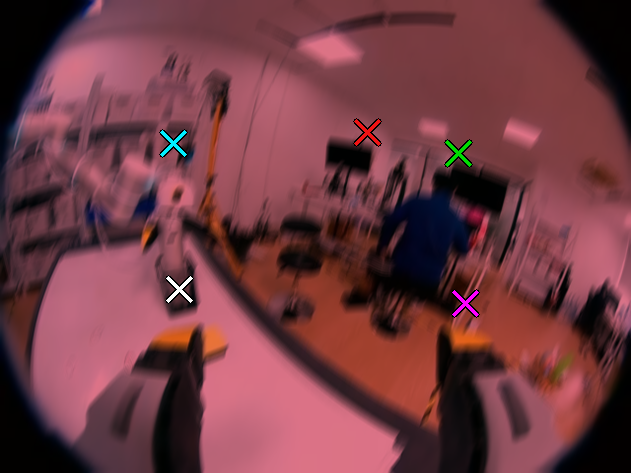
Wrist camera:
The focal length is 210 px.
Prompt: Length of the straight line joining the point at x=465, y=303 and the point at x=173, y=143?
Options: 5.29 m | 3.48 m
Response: 3.48 m

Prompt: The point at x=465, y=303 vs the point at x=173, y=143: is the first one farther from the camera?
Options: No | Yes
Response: Yes

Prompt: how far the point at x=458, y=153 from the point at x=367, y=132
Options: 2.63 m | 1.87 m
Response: 2.63 m

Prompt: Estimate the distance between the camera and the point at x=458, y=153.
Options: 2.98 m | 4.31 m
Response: 4.31 m

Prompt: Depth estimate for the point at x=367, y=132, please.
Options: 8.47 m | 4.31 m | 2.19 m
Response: 4.31 m

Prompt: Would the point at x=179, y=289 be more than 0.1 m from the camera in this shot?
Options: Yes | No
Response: Yes

